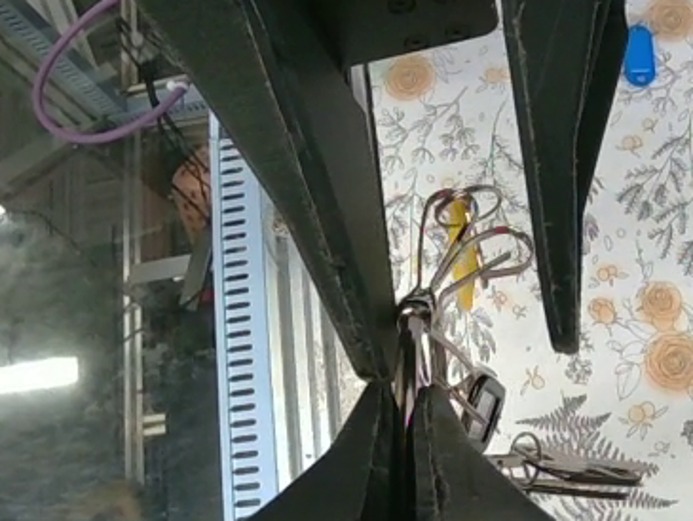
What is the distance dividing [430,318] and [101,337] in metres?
0.465

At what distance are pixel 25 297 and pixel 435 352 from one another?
518mm

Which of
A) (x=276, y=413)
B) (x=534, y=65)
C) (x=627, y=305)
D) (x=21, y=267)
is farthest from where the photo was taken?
(x=21, y=267)

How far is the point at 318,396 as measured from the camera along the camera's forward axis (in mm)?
521

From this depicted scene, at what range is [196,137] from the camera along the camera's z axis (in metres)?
0.614

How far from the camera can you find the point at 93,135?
620 mm

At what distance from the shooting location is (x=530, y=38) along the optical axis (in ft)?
0.388

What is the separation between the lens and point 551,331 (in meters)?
0.142

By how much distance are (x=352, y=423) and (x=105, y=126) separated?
1.893 ft

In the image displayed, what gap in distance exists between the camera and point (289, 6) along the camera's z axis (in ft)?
0.454

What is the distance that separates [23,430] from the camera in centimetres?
56.8

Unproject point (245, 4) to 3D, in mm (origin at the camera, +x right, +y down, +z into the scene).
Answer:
(-16, -41, 124)

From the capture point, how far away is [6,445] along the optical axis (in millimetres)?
568

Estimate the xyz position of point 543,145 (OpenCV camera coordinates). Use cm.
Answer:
(3.3, -1.9, 12.5)

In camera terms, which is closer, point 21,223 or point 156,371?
point 156,371

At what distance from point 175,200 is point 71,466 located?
0.701 ft

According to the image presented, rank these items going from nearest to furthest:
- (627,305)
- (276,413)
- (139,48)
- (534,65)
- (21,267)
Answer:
(534,65) → (627,305) → (276,413) → (21,267) → (139,48)

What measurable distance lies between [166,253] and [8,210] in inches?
5.95

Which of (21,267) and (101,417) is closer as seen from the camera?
(101,417)

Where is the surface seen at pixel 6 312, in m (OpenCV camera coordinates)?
(-0.266, 0.042, 0.605)

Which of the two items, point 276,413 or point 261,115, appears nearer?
point 261,115

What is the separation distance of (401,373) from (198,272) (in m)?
0.438

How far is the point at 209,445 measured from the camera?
1.735 feet
